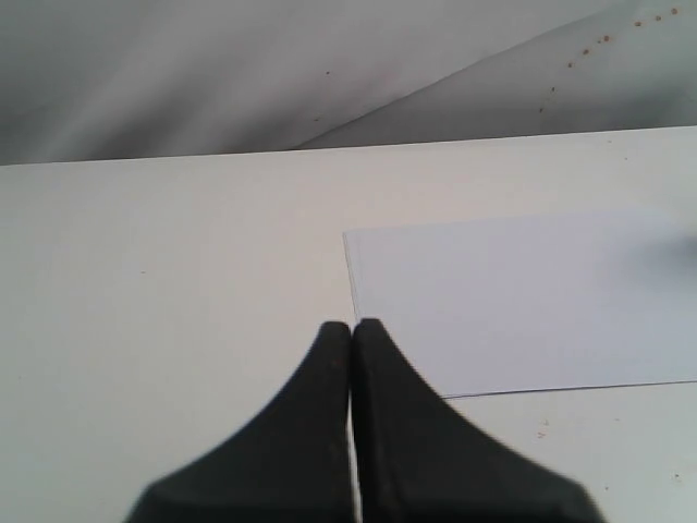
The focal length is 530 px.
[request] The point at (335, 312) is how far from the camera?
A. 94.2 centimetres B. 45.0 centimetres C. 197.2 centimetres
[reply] B. 45.0 centimetres
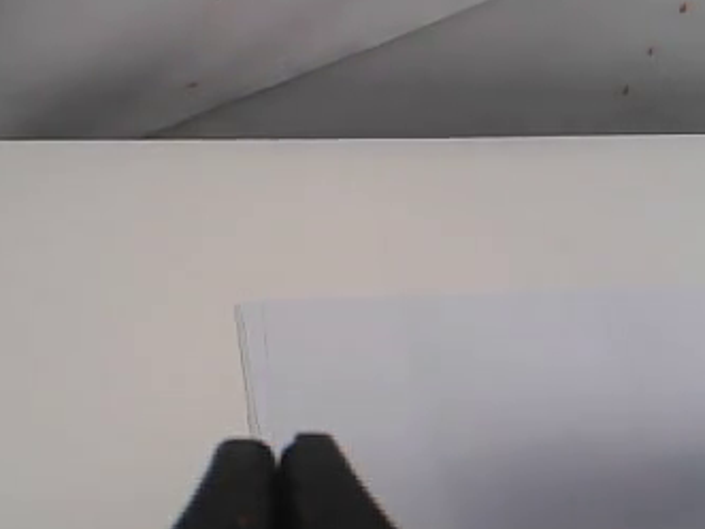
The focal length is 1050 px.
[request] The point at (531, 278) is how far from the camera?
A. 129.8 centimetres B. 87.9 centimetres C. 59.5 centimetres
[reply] C. 59.5 centimetres
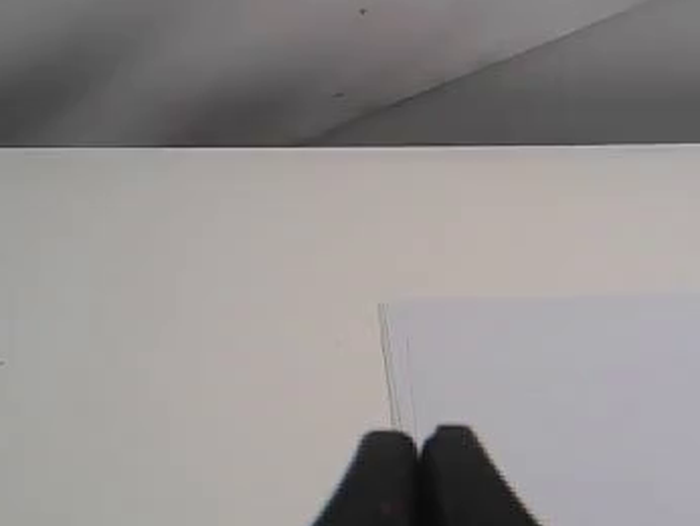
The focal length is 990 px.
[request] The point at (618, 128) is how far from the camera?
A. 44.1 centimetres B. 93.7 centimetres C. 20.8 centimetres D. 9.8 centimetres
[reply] B. 93.7 centimetres
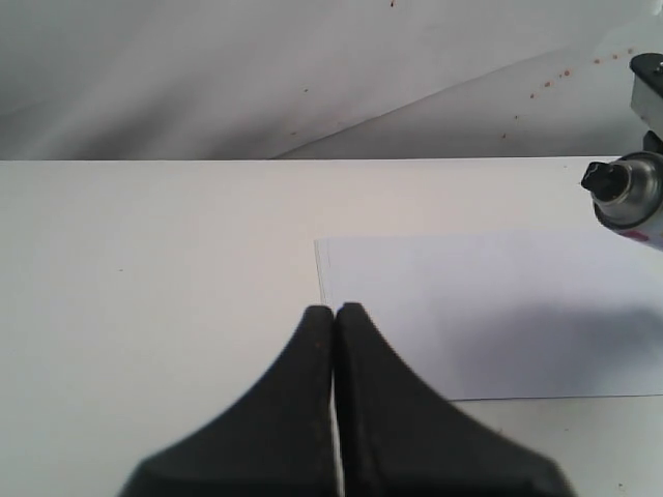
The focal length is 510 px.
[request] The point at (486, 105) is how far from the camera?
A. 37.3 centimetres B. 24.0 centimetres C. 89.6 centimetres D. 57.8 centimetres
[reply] C. 89.6 centimetres
